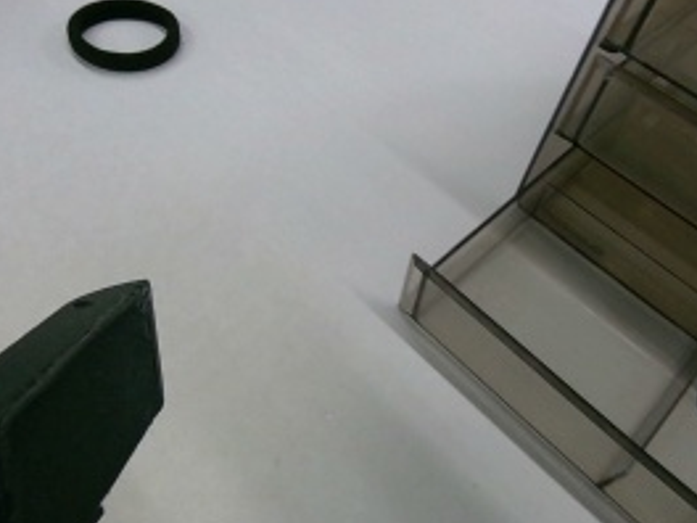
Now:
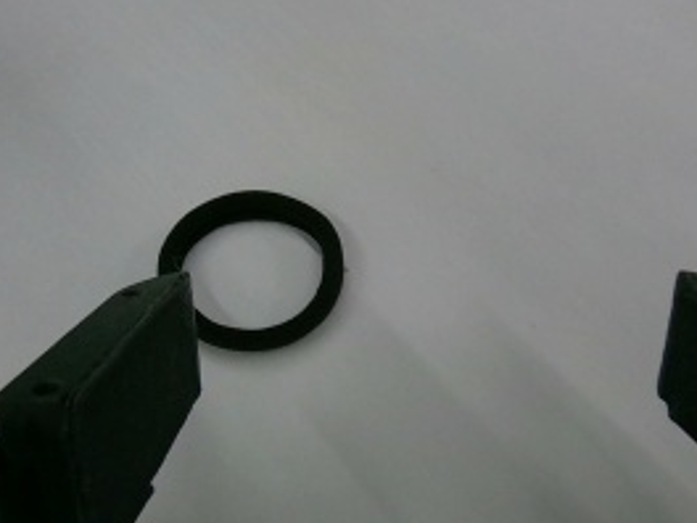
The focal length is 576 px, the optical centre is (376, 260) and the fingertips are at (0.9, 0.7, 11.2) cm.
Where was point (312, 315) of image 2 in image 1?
[157, 56]
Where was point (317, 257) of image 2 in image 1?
[163, 31]
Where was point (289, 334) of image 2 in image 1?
[140, 60]
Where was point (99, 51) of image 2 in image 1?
out of view
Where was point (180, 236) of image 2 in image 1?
[80, 21]
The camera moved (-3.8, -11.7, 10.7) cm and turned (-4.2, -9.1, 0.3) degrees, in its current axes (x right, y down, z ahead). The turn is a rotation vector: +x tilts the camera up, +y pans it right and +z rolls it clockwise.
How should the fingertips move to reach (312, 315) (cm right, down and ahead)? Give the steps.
In image 1: (157, 56)
Lens distortion: small
Corrected for the turn = (157, 56) rotated by (4.2, 9.1, -0.3) degrees = (251, 19)
Parallax in y = 19 − 315 = -296 px
Pixels from centre = 19 − 260 = -241 px
Depth = (focal length × move down − pixels from centre × move ahead) ÷ parallax = (576 × (-11.7) − (-241) × 10.7) ÷ (-296) = (-6739.2 − (-2578.7)) ÷ (-296) = -4160.5 ÷ (-296) = 14.1 cm
Right of the camera = (x − centre x) × depth ÷ focal length = (312 − 376) × 14.1 ÷ 576 = -1.6 cm
Down from the camera = (y − centre y) × depth ÷ focal length = (315 − 260) × 14.1 ÷ 576 = 1.3 cm
From the fingertips = (right, down, depth) − fingertips = (-1.6, 1.3, 14.1) − (0.9, 0.7, 11.2) = (-2.5, 0.6, 2.9) cm
If I closed now, would that point be between the fingertips? no
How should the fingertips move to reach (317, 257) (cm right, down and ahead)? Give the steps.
In image 1: (163, 31)
Lens distortion: small
Corrected for the turn = (163, 31) rotated by (4.2, 9.1, -0.3) degrees = (256, -7)
Parallax in y = -7 − 257 = -264 px
Pixels from centre = -7 − 260 = -267 px
Depth = (focal length × move down − pixels from centre × move ahead) ÷ parallax = (576 × (-11.7) − (-267) × 10.7) ÷ (-264) = (-6739.2 − (-2856.9)) ÷ (-264) = -3882.3 ÷ (-264) = 14.7 cm
Right of the camera = (x − centre x) × depth ÷ focal length = (317 − 376) × 14.7 ÷ 576 = -1.5 cm
Down from the camera = (y − centre y) × depth ÷ focal length = (257 − 260) × 14.7 ÷ 576 = -0.1 cm
From the fingertips = (right, down, depth) − fingertips = (-1.5, -0.1, 14.7) − (0.9, 0.7, 11.2) = (-2.4, -0.8, 3.5) cm
If I closed now, would that point be between the fingertips? no
